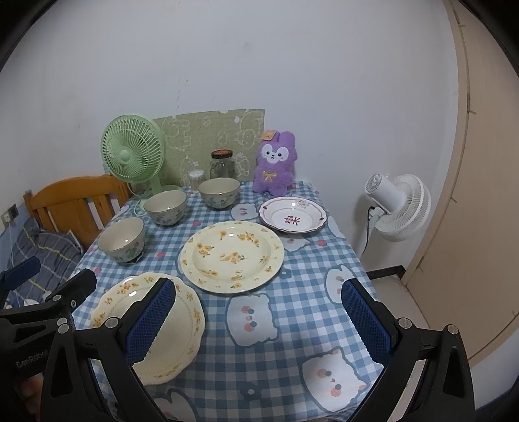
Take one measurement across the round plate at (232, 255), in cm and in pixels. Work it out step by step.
Physical size ≈ 20.5 cm
Opposite edges: (178, 264), (283, 250)
Size in the image = √((283 − 178)² + (264 − 250)²) = 106 px
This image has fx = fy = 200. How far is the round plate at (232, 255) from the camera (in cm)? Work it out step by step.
Distance = focal length × physical size / size in the image = 200 × 20.5 / 106 = 38.7 cm
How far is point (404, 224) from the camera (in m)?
0.571
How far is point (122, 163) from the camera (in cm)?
44.5
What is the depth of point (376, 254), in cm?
107.4
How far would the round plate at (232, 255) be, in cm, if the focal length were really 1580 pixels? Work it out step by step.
Distance = focal length × physical size / size in the image = 1580 × 20.5 / 106 = 305.6 cm
